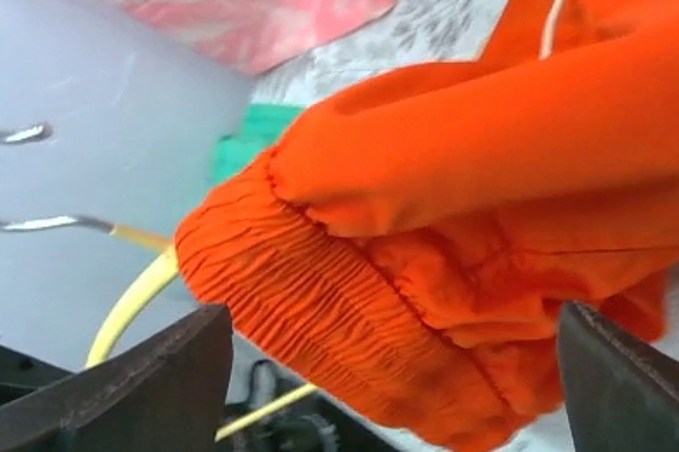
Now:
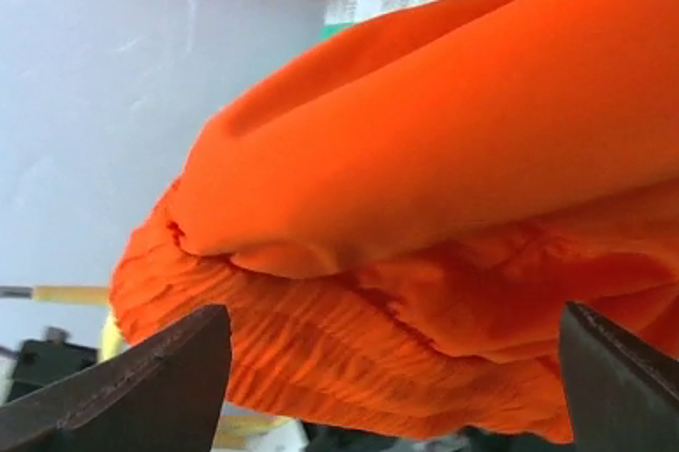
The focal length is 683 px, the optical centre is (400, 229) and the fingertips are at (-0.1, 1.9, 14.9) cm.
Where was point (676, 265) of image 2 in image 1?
[597, 285]
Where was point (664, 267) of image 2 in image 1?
[589, 285]
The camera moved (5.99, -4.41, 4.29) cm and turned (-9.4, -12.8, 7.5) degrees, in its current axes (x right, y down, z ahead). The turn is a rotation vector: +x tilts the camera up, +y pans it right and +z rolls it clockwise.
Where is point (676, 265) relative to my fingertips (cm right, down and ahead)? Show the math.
In image 1: (597, 285)
Lens distortion: small
Without the rotation = (597, 285) rotated by (9.4, 12.8, -7.5) degrees = (776, 133)
Parallax in y = 133 - 265 = -132 px
Pixels from centre = 133 - 229 = -96 px
Depth = (focal length × move down - pixels from centre × move ahead) / parallax = (683 × (-4.41) - (-96) × 4.29) / (-132) = (-3012.03 - (-411.84)) / (-132) = -2600.19 / (-132) = 19.7 cm
Right of the camera = (x - centre x) × depth / focal length = (676 - 400) × 19.7 / 683 = 8.0 cm
Down from the camera = (y - centre y) × depth / focal length = (265 - 229) × 19.7 / 683 = 1.0 cm
From the fingertips = (right, down, depth) - fingertips = (8.0, 1.0, 19.7) - (-0.1, 1.9, 14.9) = (8.1, -0.9, 4.8) cm
Between the fingers? no
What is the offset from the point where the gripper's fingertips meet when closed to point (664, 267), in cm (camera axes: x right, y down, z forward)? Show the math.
In image 1: (589, 285)
Lens distortion: small
Without the rotation = (589, 285) rotated by (9.4, 12.8, -7.5) degrees = (767, 134)
Parallax in y = 134 - 267 = -133 px
Pixels from centre = 134 - 229 = -95 px
Depth = (focal length × move down - pixels from centre × move ahead) / parallax = (683 × (-4.41) - (-95) × 4.29) / (-133) = (-3012.03 - (-407.55)) / (-133) = -2604.48 / (-133) = 19.6 cm
Right of the camera = (x - centre x) × depth / focal length = (664 - 400) × 19.6 / 683 = 7.6 cm
Down from the camera = (y - centre y) × depth / focal length = (267 - 229) × 19.6 / 683 = 1.1 cm
From the fingertips = (right, down, depth) - fingertips = (7.6, 1.1, 19.6) - (-0.1, 1.9, 14.9) = (7.7, -0.8, 4.7) cm
Between the fingers? no
